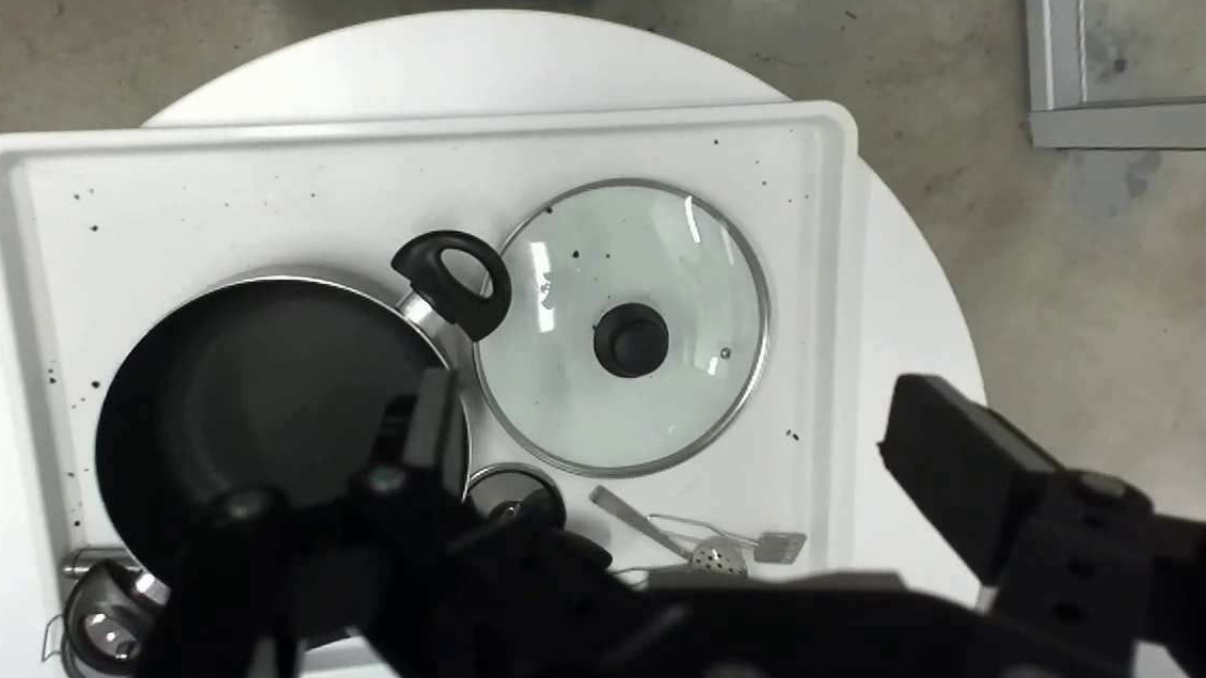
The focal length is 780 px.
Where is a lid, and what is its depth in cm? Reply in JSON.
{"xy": [577, 351], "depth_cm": 64.4}
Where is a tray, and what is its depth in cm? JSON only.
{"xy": [417, 129], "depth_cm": 59.7}
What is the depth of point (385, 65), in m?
0.59
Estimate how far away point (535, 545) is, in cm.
9.5
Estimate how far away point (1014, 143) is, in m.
1.47
